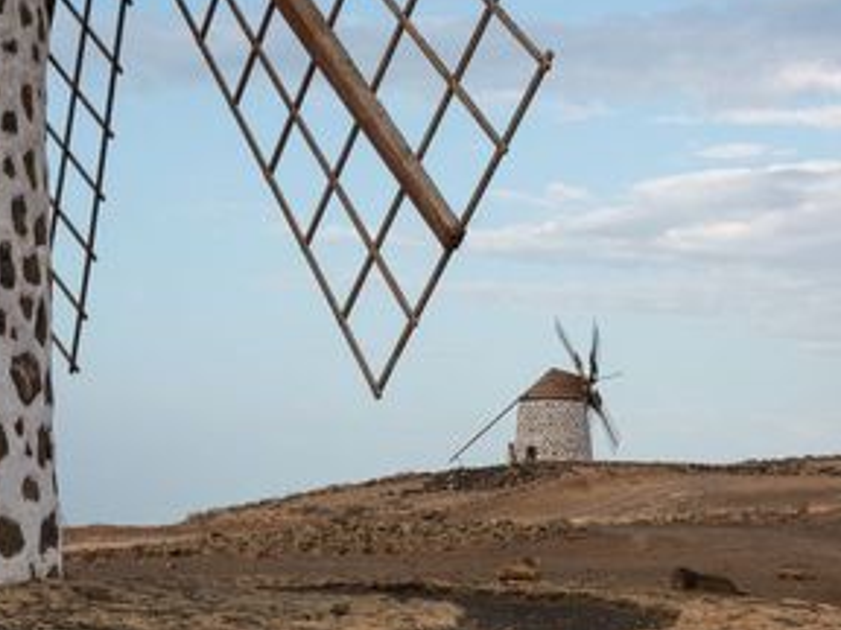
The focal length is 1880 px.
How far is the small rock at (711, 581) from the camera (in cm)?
1042.2
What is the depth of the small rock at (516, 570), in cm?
1086.7
